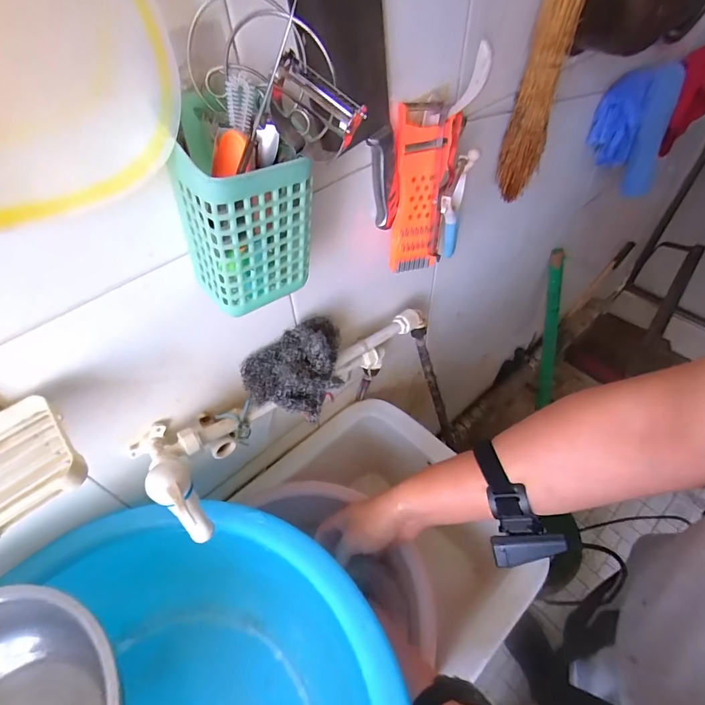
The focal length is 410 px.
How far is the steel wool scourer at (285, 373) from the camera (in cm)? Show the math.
Edges: (312, 316), (312, 420)
Physical size: about 11.4 cm
Size in pixels = 420 - 316 = 104 px
Depth = focal length * physical size / size in pixels = 410 * 11.4 / 104 = 44.9 cm
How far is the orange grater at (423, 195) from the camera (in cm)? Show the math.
Edges: (410, 106), (395, 272)
Physical size: about 18.2 cm
Size in pixels = sqrt((410 - 395)^2 + (272 - 106)^2) = 167 px
Depth = focal length * physical size / size in pixels = 410 * 18.2 / 167 = 44.7 cm
